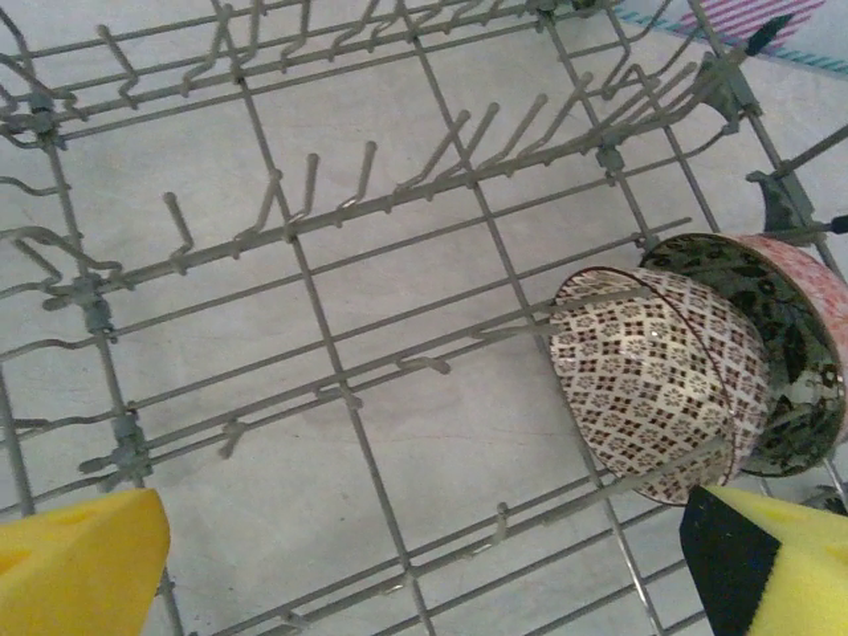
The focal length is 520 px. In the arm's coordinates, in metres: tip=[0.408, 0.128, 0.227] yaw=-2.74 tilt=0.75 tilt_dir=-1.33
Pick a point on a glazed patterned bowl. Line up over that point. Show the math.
Glazed patterned bowl: at (664, 371)
Going straight down, the gripper lands at: (373, 485)
Error right in the image ≈ 0.159 m
Error up in the image ≈ 0.059 m
Image right, in the arm's axes = (cos(yaw), sin(yaw)) = (cos(-2.74), sin(-2.74)) = (-0.920, -0.391)
Image up, in the arm's axes = (-sin(yaw), cos(yaw)) = (0.391, -0.920)
Move = error right × image right + error up × image up = 0.159 × (-0.920, -0.391) + 0.059 × (0.391, -0.920) = (-0.123, -0.116) m
Goal = tip + move = (0.408, 0.128) + (-0.123, -0.116) = (0.285, 0.012) m
Length of the move = √((-0.123)² + (-0.116)²) = 0.169 m
Lined up already (within 0.02 m)? 0.169 ≥ 0.02, so no
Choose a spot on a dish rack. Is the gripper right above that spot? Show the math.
Dish rack: at (631, 100)
Going straight down, the gripper lands at: (373, 485)
Error right in the image ≈ 0.167 m
Error up in the image ≈ 0.242 m
Image right, in the arm's axes = (cos(yaw), sin(yaw)) = (cos(-2.74), sin(-2.74)) = (-0.920, -0.391)
Image up, in the arm's axes = (-sin(yaw), cos(yaw)) = (0.391, -0.920)
Move = error right × image right + error up × image up = 0.167 × (-0.920, -0.391) + 0.242 × (0.391, -0.920) = (-0.059, -0.288) m
Goal = tip + move = (0.408, 0.128) + (-0.059, -0.288) = (0.349, -0.160) m
Length of the move = √((-0.059)² + (-0.288)²) = 0.294 m
Lined up (within 0.02 m)? 0.294 ≥ 0.02, so no
